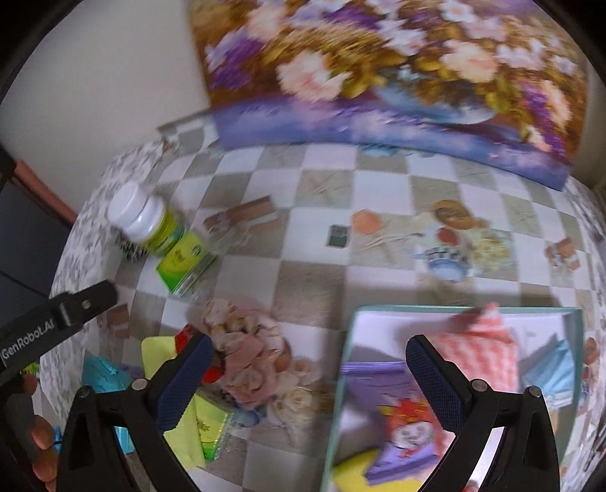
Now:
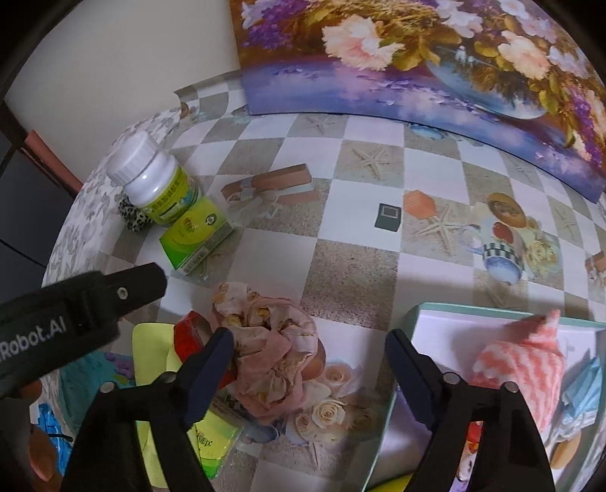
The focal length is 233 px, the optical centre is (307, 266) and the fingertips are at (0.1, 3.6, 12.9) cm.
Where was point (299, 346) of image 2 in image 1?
[269, 345]
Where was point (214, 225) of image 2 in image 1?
[199, 255]
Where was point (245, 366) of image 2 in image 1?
[229, 363]
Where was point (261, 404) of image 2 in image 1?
[245, 393]
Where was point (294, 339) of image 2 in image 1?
[265, 340]
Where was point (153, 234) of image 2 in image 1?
[150, 264]
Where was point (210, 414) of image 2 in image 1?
[206, 405]
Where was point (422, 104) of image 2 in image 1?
[372, 126]
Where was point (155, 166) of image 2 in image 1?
[147, 210]
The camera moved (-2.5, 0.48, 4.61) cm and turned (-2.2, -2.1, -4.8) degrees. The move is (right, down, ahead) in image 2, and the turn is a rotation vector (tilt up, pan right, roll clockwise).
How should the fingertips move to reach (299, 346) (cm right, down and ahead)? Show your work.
Match in image 1: (269, 345)
Lens distortion: too large to triangulate
Estimated depth ~ 14.2 cm
Right of the camera ~ -0.5 cm
Down from the camera ~ 5.1 cm
From the fingertips = (right, down, depth) - fingertips = (-0.5, 5.1, 14.2) - (0.1, 3.6, 12.9) = (-0.6, 1.5, 1.3) cm
Between the fingers? maybe
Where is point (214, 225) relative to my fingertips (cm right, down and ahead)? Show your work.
Match in image 1: (199, 255)
Lens distortion: small
Without the rotation = (199, 255) rotated by (2.2, 2.1, 4.8) degrees = (211, 238)
Parallax in y = 238 - 225 = 13 px
Pixels from centre = 238 - 266 = -28 px
Depth = (focal length * move down - pixels from centre * move ahead) / parallax = (233 * 0.48 - (-28) * 4.61) / 13 = (111.84 - (-129.08)) / 13 = 240.92 / 13 = 18.5 cm
Right of the camera ~ -7.9 cm
Down from the camera ~ -3.5 cm
From the fingertips = (right, down, depth) - fingertips = (-7.9, -3.5, 18.5) - (0.1, 3.6, 12.9) = (-8.0, -7.1, 5.6) cm
Between the fingers? no
